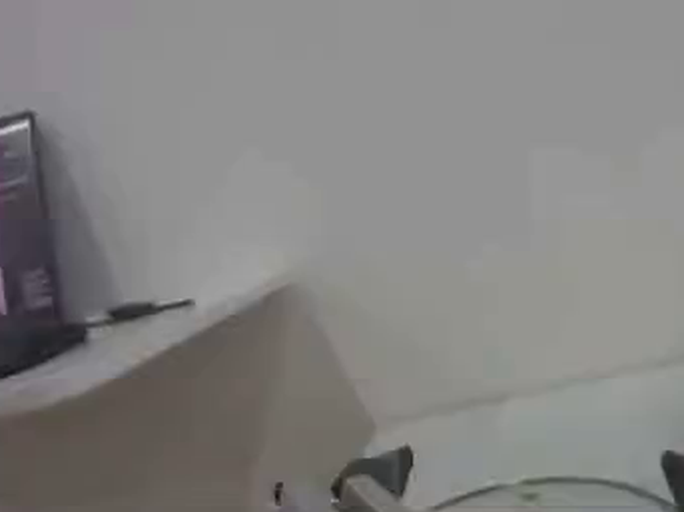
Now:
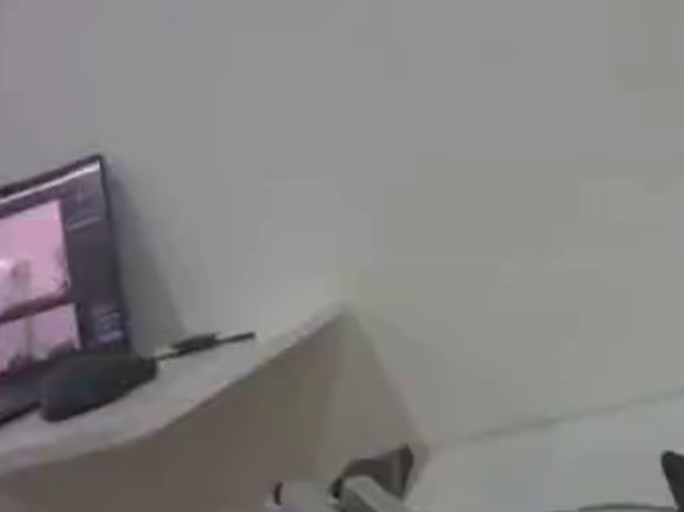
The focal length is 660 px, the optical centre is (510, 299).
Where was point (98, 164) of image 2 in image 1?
[28, 121]
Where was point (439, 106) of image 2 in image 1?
[391, 73]
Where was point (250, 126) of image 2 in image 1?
[192, 86]
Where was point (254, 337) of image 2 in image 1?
[192, 305]
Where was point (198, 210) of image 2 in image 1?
[136, 172]
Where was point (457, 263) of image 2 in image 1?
[407, 235]
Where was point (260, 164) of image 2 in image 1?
[202, 126]
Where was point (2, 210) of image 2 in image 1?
out of view
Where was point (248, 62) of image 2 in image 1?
[190, 19]
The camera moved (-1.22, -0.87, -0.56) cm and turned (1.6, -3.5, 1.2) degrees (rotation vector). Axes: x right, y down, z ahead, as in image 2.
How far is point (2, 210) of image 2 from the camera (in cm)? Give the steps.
Match in image 1: out of view, so can't triangulate
Estimated depth ≈ 81.8 cm
